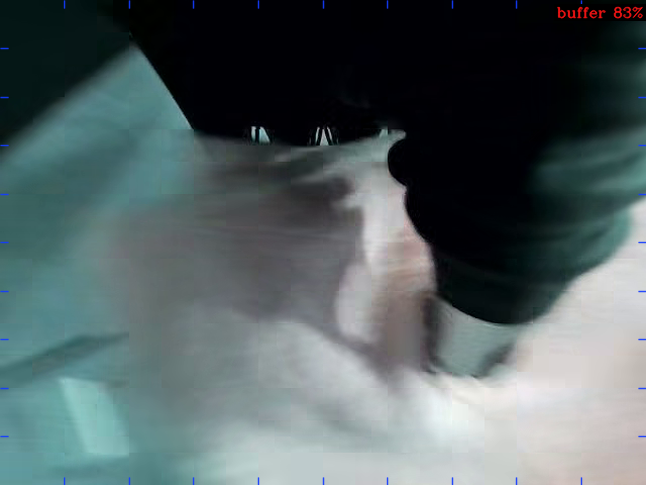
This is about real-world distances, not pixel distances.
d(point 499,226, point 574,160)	1.6 cm
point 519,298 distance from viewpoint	7.1 cm
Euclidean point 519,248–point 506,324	2.4 cm
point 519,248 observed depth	6.2 cm
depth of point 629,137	4.1 cm
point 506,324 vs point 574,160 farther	Point 506,324
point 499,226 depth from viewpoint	6.0 cm
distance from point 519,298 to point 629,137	3.9 cm
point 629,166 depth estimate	4.4 cm
